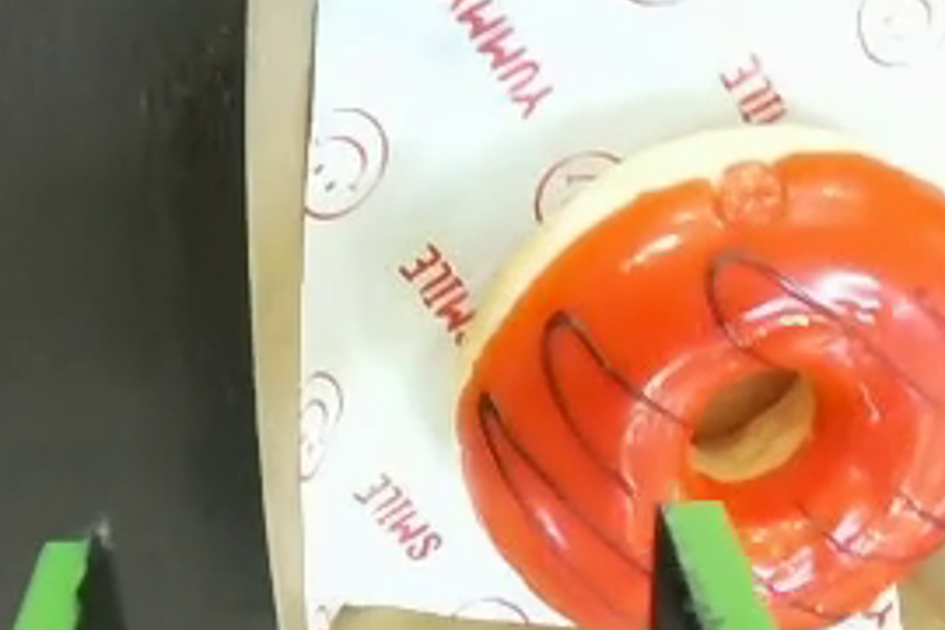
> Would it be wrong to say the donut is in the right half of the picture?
no
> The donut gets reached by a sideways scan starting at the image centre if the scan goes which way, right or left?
right
